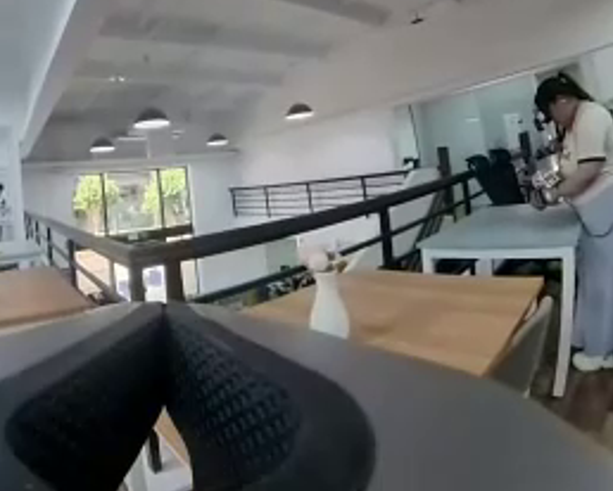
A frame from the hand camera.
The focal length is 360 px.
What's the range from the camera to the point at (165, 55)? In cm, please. 497.6 cm.
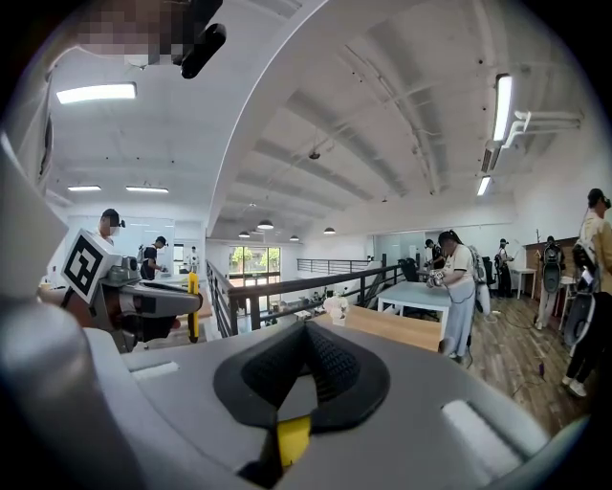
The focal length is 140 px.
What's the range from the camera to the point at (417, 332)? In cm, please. 66.1 cm.
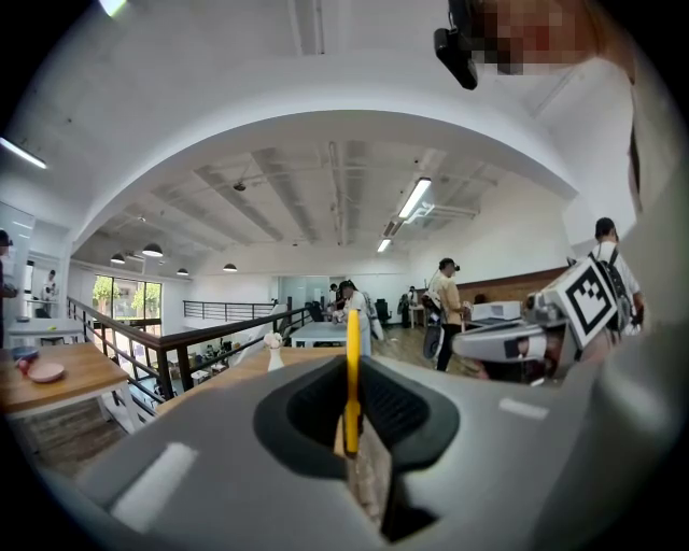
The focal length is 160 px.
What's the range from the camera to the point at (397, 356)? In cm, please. 303.6 cm.
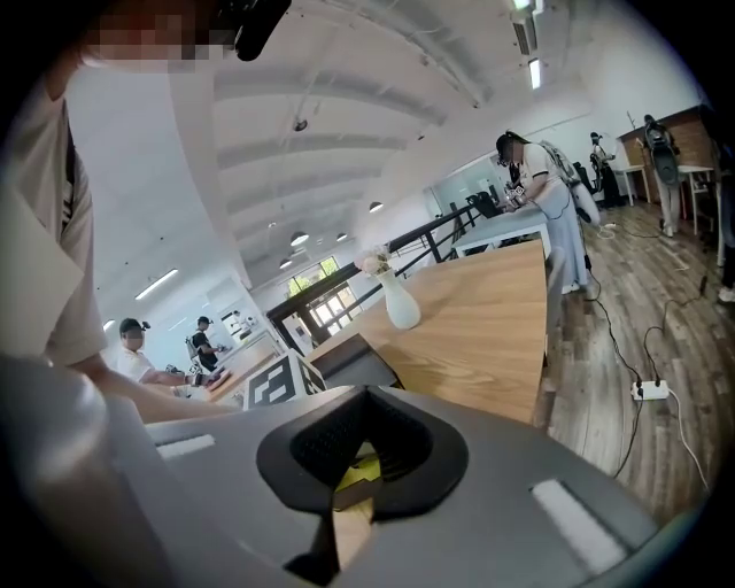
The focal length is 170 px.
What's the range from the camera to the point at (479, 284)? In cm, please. 57.7 cm.
